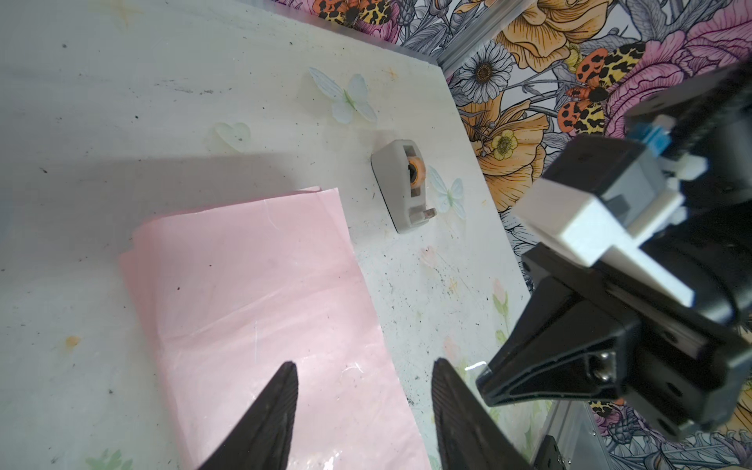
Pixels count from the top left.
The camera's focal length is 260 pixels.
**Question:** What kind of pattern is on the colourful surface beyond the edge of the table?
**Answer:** large flowers and leaves

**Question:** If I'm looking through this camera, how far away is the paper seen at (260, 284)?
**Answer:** 17.2 cm.

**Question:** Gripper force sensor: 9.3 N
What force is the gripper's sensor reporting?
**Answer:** 9.3 N

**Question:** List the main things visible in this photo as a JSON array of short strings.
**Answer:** ["pale table with faint printed designs", "pink paper or sheet", "small grey tape dispenser", "colourful floral fabric or covering", "black and white robot arm or gripper", "black gripper fingertips"]

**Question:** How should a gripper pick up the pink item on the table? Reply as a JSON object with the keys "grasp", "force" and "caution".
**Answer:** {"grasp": "pinch it at an edge", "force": "light", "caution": "lift slowly, as it looks thin and could crease or tear"}

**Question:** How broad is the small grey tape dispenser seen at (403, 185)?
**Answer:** 6.5 cm.

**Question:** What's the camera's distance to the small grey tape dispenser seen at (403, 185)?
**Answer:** 35.7 cm.

